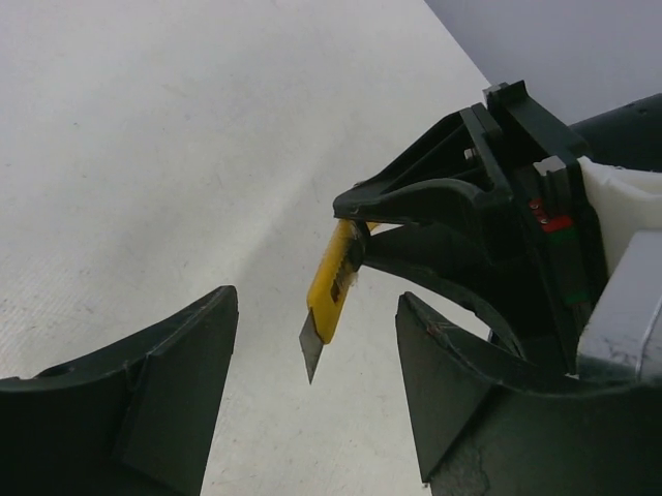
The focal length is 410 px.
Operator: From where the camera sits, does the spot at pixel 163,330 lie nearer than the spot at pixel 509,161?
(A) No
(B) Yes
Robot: (B) Yes
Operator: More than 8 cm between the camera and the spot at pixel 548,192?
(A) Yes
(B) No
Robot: (A) Yes
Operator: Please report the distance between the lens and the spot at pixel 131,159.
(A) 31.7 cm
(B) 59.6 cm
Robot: (A) 31.7 cm
